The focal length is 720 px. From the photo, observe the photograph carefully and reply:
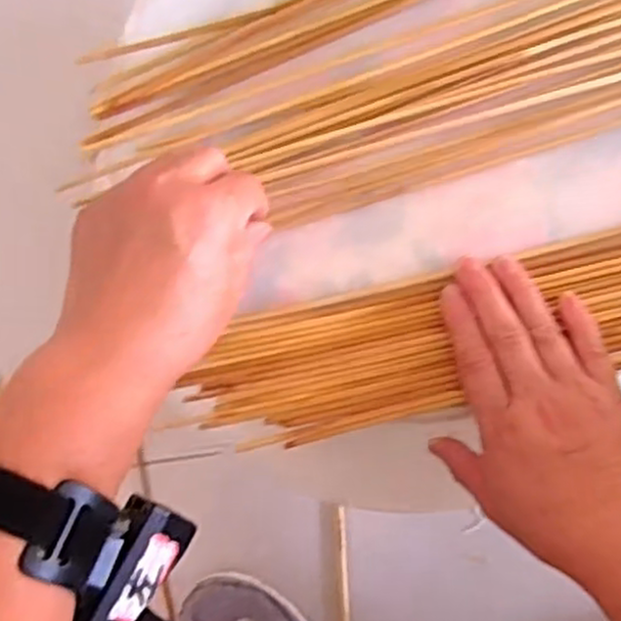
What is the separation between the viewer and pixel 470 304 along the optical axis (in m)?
0.369

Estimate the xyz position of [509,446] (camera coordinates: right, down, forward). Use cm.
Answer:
(9.8, 6.7, 34.8)

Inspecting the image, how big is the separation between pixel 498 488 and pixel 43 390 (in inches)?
8.51

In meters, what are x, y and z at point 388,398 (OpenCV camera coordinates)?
(0.041, 0.046, 0.377)

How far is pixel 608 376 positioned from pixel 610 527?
0.244 feet

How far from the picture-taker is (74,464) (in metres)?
0.286

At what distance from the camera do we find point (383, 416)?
378 millimetres

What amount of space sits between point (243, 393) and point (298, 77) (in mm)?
184

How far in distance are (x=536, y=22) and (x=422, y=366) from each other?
0.207 metres

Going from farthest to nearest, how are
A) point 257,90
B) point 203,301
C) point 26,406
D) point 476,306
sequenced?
point 257,90 > point 476,306 > point 203,301 > point 26,406

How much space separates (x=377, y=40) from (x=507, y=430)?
237 mm

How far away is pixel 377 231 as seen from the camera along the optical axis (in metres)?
0.394

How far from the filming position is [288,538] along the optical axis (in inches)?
26.71

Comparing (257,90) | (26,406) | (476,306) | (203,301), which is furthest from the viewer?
(257,90)

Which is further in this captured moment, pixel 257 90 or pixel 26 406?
pixel 257 90

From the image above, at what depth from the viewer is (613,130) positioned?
0.387 meters

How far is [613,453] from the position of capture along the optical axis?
0.338 meters

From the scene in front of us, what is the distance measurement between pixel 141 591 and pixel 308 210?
0.203m

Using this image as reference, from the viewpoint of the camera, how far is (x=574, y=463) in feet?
1.091

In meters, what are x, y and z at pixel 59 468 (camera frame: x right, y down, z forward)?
(-0.094, 0.060, 0.284)

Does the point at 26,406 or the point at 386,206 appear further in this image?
the point at 386,206

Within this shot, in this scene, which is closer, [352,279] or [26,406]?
[26,406]

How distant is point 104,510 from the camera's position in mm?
295
